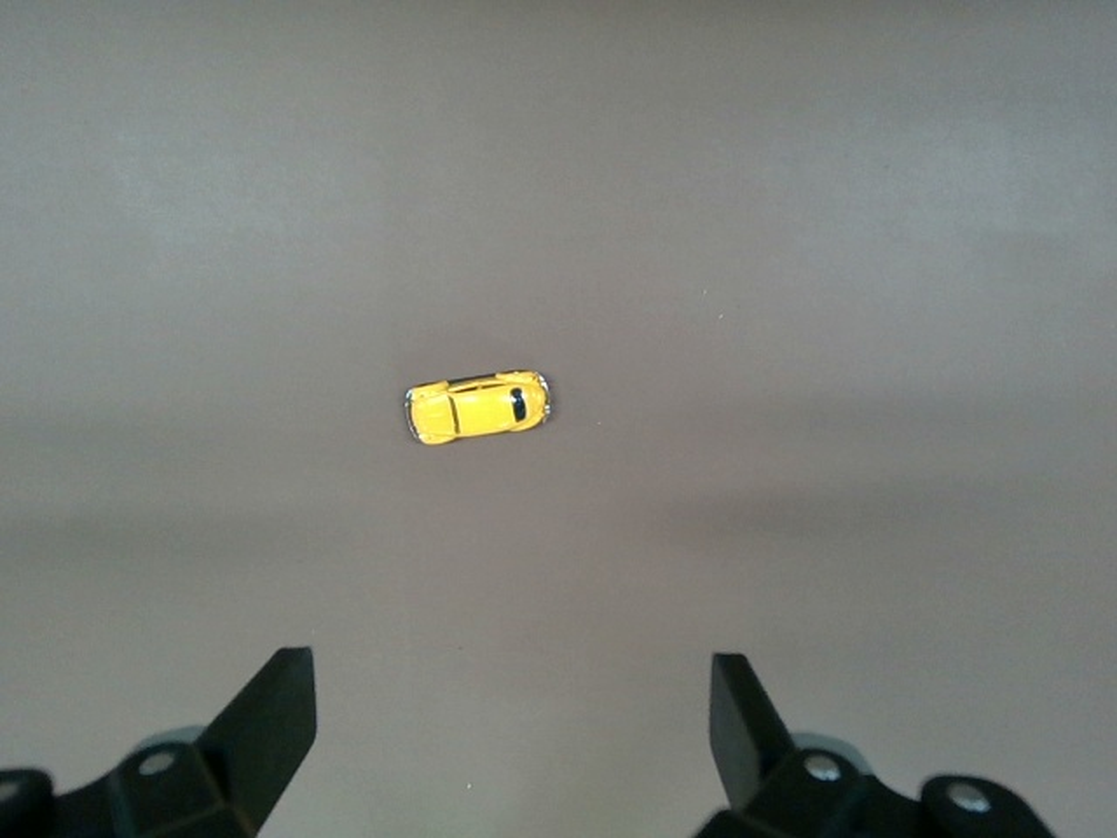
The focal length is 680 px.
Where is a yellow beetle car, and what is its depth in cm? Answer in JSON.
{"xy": [498, 402], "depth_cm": 50.8}
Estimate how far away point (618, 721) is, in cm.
60.7
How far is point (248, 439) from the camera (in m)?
0.55
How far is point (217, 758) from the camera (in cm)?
11.3
